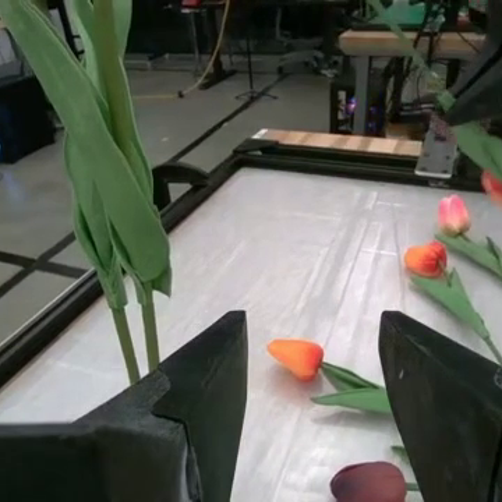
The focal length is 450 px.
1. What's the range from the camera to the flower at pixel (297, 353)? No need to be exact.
Around 37 centimeters
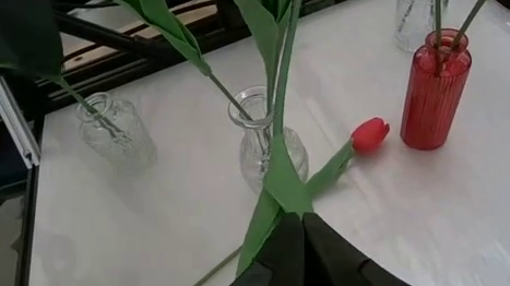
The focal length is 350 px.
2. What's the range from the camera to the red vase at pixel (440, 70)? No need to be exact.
Around 32 centimeters
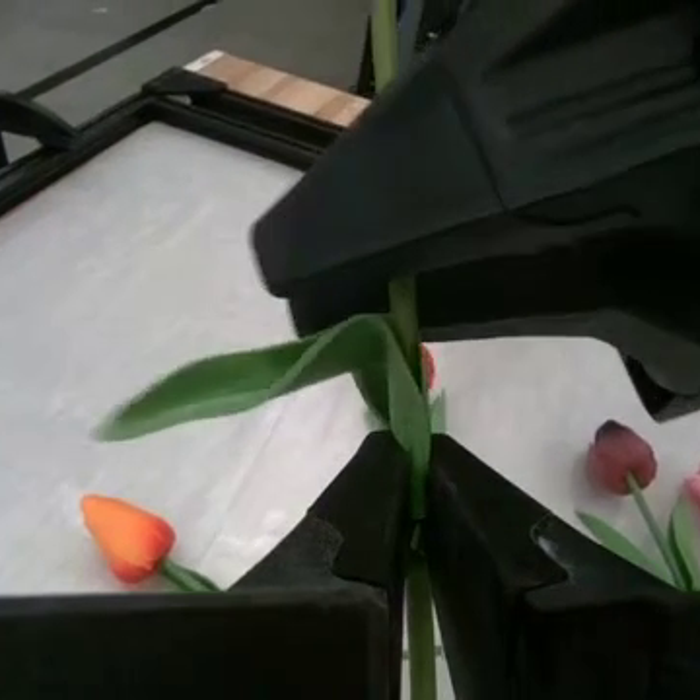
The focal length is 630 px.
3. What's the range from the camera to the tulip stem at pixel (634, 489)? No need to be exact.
Around 35 centimeters
